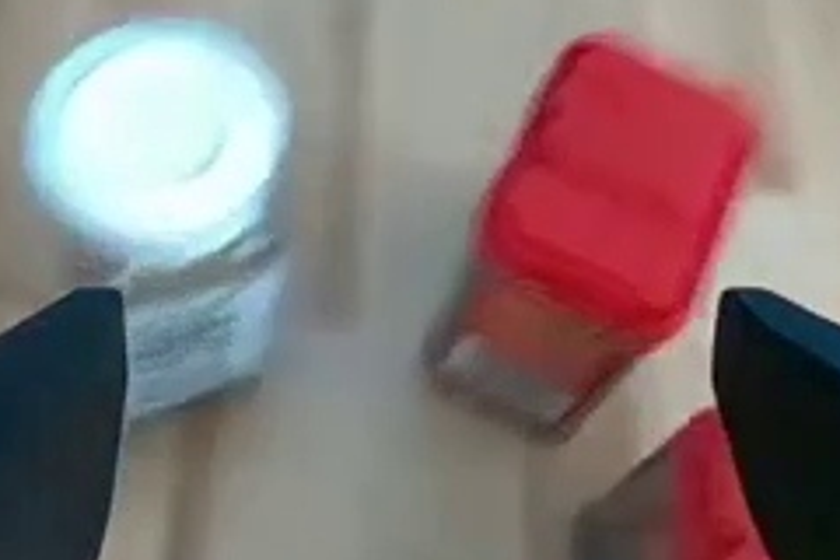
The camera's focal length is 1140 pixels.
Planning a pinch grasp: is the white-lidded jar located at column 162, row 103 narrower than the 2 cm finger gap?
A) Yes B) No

B

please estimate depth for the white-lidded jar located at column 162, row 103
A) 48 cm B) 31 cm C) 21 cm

C

